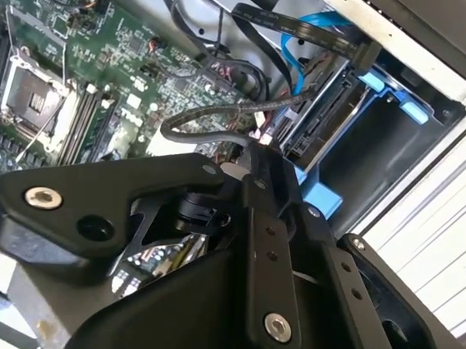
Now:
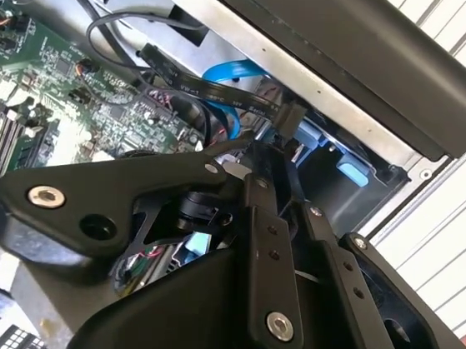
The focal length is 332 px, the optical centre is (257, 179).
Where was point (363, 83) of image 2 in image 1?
[429, 26]
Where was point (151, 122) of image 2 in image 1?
[211, 93]
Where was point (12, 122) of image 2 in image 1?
[88, 96]
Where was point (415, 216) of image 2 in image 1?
[457, 184]
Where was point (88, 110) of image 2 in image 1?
[155, 84]
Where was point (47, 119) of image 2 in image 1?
[119, 93]
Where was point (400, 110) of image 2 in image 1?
[461, 49]
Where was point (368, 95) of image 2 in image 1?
[433, 37]
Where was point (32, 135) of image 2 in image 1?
[106, 106]
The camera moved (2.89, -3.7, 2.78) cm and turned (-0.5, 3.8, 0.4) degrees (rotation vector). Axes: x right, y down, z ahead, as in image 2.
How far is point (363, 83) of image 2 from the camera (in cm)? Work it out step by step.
Same point in image 1: (429, 26)
Lens distortion: small
Without the rotation = (429, 26) rotated by (0.5, -3.8, -0.4) degrees = (402, 26)
Shift in y = 26 - 83 = -57 px
Pixels from centre = 26 - 179 = -153 px
Depth = (focal length * move down - pixels from centre * move ahead) / shift = (332 * (-3.7) - (-153) * 2.78) / (-57) = (-1228.4 - (-425.34)) / (-57) = -803.06 / (-57) = 14.1 cm
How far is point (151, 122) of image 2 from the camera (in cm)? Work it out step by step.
Same point in image 1: (211, 93)
Lens distortion: small
Without the rotation = (211, 93) rotated by (0.5, -3.8, -0.4) degrees = (188, 89)
Shift in x = 188 - 151 = 37 px
Pixels from centre = 188 - 257 = -69 px
Depth = (focal length * move right - pixels from centre * move ahead) / shift = (332 * 2.89 - (-69) * 2.78) / 37 = (959.48 - (-191.82)) / 37 = 1151.3 / 37 = 31.1 cm
